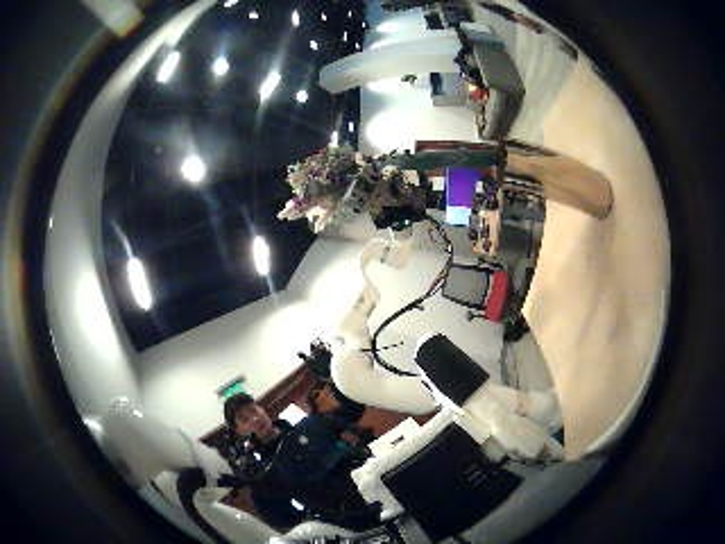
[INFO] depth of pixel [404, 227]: 19.3 inches
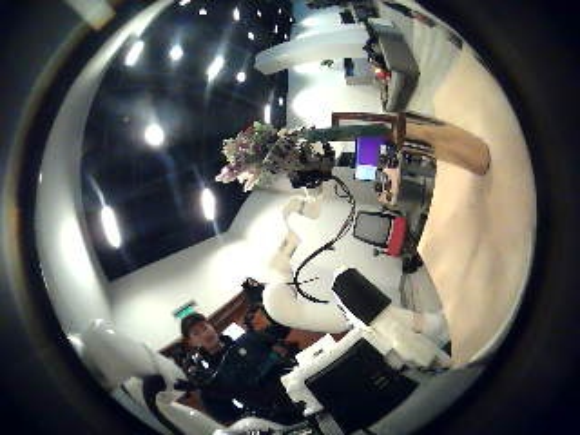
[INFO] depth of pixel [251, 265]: 83.6 inches
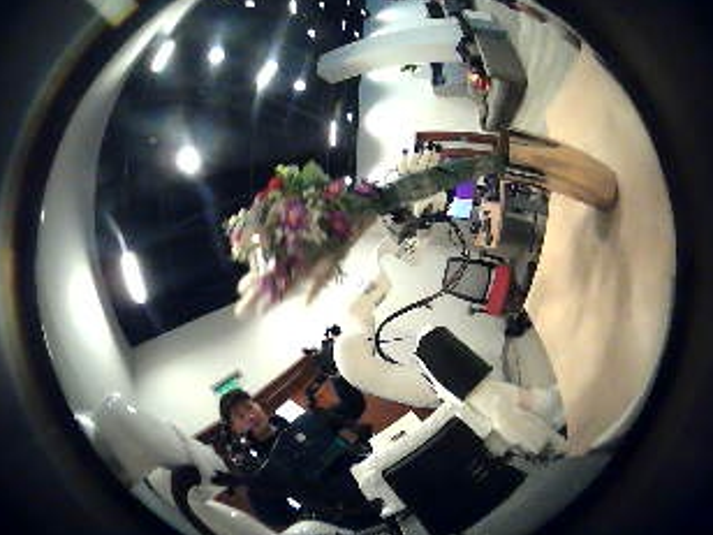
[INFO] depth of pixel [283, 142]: 103.0 inches
